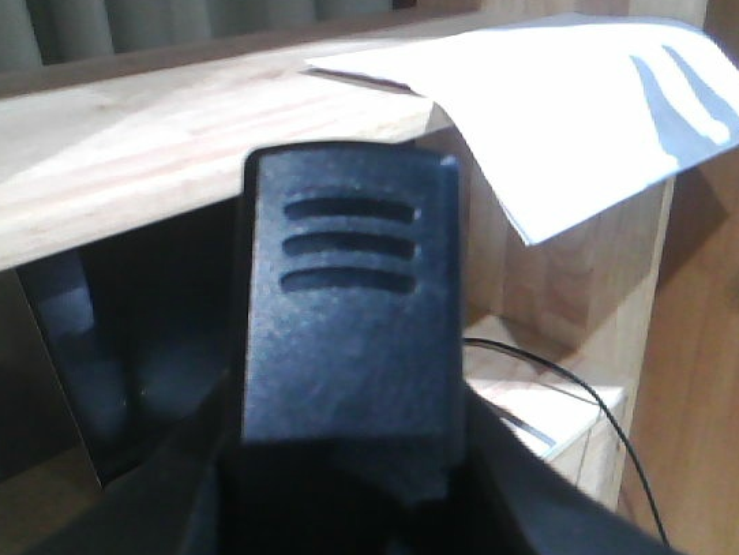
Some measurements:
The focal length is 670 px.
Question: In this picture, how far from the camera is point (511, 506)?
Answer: around 7.2cm

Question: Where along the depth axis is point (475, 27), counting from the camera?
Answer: around 55.3cm

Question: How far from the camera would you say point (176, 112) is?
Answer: around 34.6cm

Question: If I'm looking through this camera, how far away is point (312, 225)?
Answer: around 8.5cm

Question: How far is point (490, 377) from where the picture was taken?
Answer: around 69.4cm

